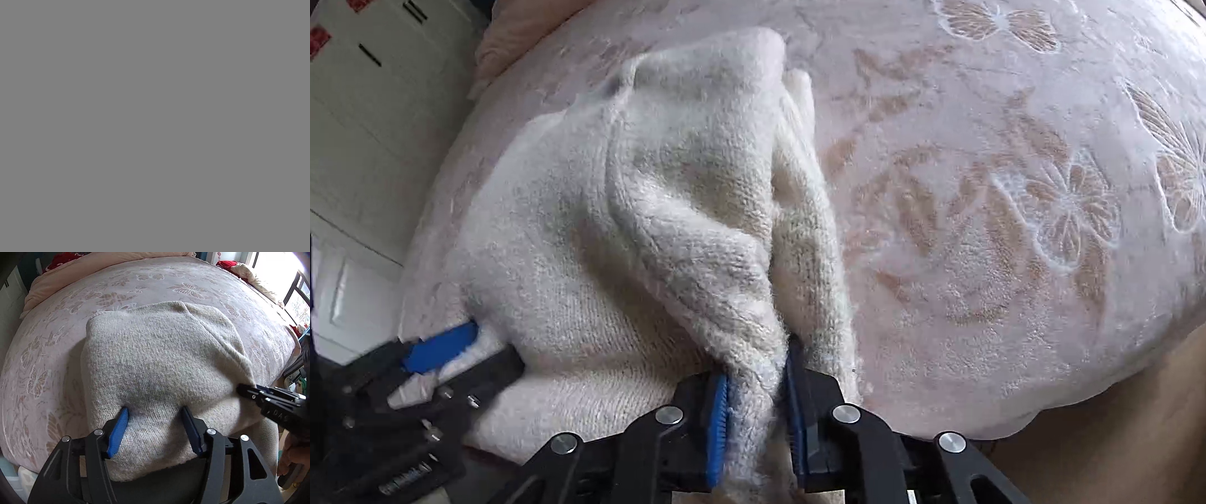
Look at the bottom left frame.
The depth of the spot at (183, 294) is 0.290 metres.
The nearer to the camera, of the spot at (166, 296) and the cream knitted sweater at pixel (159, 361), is the cream knitted sweater at pixel (159, 361).
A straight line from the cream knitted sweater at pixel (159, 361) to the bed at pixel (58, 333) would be 0.315 metres long.
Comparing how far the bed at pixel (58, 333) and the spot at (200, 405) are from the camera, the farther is the bed at pixel (58, 333).
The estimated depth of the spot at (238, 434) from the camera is 0.137 metres.
